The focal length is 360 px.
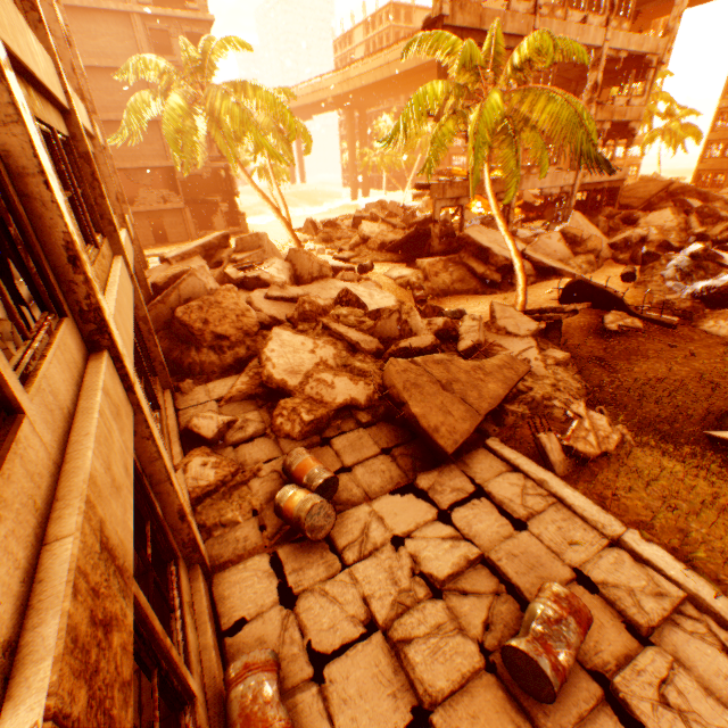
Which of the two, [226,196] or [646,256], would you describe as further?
[226,196]

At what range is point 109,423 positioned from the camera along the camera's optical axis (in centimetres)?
255

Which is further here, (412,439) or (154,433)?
(412,439)

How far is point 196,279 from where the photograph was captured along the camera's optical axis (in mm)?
9570

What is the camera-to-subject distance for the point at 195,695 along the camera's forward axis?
312cm

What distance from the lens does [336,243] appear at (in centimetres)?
2389

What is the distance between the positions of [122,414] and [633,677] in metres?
5.46

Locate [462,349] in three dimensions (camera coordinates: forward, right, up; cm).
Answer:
(909, 246, 35)

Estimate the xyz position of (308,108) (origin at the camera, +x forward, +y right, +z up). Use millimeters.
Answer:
(76125, -11538, 53406)

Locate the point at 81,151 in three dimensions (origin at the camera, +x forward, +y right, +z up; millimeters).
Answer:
(6258, -4860, 3647)

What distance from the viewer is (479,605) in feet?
14.5

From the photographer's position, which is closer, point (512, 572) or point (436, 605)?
point (436, 605)

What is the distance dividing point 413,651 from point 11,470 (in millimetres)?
4152

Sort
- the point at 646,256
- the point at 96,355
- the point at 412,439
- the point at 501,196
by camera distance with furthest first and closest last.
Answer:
the point at 501,196 → the point at 646,256 → the point at 412,439 → the point at 96,355

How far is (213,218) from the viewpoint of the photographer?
32.6 m

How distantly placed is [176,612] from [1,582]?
3145mm

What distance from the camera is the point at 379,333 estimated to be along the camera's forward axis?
9930mm

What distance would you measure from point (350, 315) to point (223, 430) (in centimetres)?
506

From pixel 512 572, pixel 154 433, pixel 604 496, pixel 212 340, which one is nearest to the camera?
pixel 154 433

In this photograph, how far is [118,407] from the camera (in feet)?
9.71

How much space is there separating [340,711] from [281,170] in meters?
49.2

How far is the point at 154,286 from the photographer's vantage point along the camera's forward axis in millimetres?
11086

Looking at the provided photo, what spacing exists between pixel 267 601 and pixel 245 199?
83.8 m
